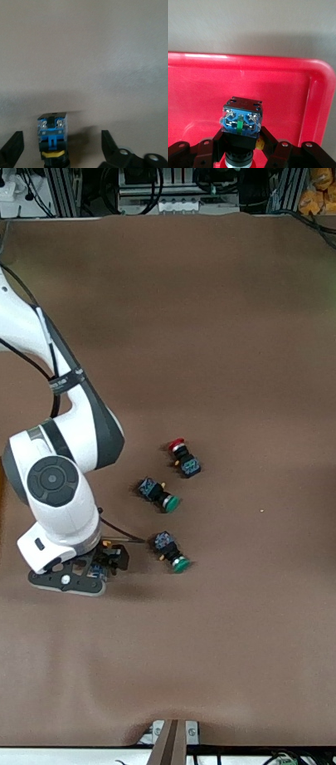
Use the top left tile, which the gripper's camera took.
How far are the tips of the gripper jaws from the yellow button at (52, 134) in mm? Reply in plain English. Roughly 24 millimetres.
